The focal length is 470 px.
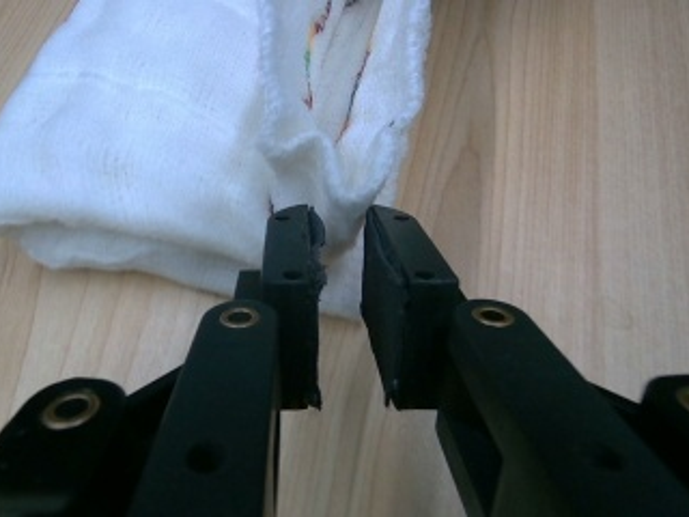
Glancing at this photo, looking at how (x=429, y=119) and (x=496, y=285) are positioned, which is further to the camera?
(x=429, y=119)

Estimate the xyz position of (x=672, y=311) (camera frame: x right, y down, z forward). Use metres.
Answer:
(0.088, 0.014, 0.132)

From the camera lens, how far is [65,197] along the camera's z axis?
0.119 m

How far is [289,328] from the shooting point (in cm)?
8.0

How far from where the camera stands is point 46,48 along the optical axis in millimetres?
135

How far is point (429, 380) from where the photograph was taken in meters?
0.085

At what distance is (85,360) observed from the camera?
13.2 centimetres

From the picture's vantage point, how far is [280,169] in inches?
4.09

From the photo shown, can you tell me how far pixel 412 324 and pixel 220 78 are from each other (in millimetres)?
97

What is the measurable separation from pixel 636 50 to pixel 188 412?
0.629 feet

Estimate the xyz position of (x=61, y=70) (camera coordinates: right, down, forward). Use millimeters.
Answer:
(-83, -55, 130)

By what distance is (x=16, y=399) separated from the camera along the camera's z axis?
12.8 centimetres

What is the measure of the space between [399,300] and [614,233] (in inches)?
3.68

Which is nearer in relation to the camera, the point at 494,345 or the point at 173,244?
the point at 494,345

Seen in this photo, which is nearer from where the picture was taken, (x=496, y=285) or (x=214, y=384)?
(x=214, y=384)

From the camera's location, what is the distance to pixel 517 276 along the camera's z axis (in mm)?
139

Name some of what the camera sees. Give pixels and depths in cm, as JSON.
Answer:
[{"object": "cloth", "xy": [141, 141], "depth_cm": 12.4}]

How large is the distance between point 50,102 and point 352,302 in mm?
102
